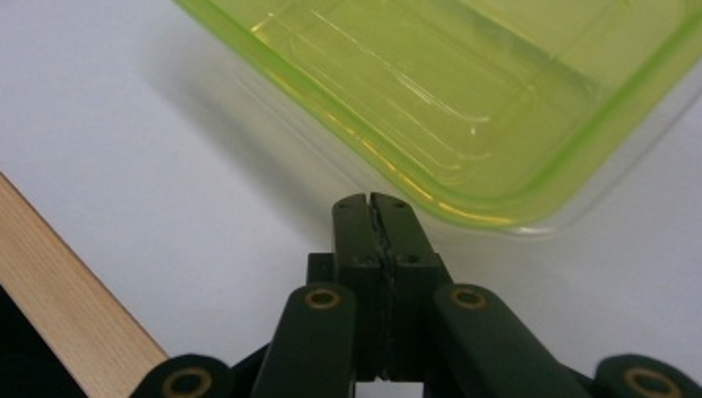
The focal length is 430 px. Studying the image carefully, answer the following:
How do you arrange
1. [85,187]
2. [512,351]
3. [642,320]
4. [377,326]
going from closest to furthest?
[512,351] < [377,326] < [642,320] < [85,187]

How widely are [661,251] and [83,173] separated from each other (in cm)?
21.3

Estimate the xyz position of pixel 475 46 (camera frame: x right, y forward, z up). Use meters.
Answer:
(0.051, 0.179, 0.063)

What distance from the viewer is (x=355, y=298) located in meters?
0.07

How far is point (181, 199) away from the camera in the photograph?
16.1 cm

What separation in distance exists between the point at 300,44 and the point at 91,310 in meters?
0.14

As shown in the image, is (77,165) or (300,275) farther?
(77,165)

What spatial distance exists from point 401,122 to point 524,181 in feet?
0.17

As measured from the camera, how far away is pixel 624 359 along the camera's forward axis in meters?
0.06

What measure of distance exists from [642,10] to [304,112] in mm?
143

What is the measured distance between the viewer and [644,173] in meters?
0.15

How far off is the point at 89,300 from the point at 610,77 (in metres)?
0.21

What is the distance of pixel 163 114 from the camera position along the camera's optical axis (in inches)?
6.99

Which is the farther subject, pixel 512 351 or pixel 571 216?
pixel 571 216

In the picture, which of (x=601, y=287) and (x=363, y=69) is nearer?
(x=601, y=287)

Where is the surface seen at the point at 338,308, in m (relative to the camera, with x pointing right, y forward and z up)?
(-0.002, 0.069, -0.018)

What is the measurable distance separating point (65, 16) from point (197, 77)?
87 millimetres

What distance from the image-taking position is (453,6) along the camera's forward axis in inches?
7.39

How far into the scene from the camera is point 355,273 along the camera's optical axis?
79mm

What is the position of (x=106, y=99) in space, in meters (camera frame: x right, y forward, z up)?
(-0.108, 0.183, 0.044)

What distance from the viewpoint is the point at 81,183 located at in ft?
0.55

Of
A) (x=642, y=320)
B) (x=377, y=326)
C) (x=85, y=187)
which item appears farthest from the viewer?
(x=85, y=187)

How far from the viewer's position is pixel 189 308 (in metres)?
0.14
